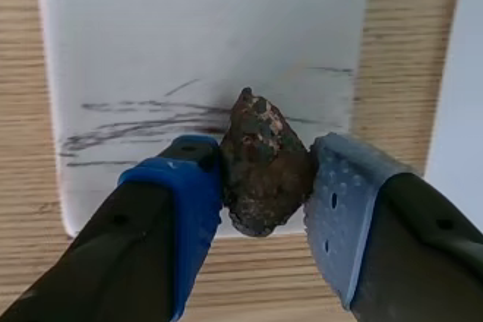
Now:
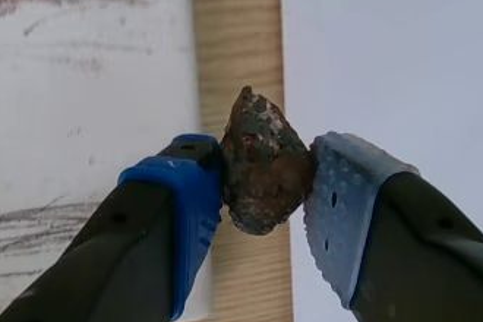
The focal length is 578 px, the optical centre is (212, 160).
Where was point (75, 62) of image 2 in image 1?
out of view
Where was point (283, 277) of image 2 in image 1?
hidden
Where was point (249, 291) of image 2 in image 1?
hidden
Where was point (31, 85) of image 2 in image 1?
out of view
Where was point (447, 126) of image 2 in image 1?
out of view
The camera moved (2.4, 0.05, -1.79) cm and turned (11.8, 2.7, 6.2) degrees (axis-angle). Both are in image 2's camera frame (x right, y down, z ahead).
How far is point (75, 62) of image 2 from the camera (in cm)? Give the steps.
Same point in image 1: out of view, so can't triangulate
Depth by eye ≈ 11.9 cm
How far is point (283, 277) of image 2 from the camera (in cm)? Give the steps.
Same point in image 1: hidden, so can't triangulate
Depth by eye ≈ 15.8 cm
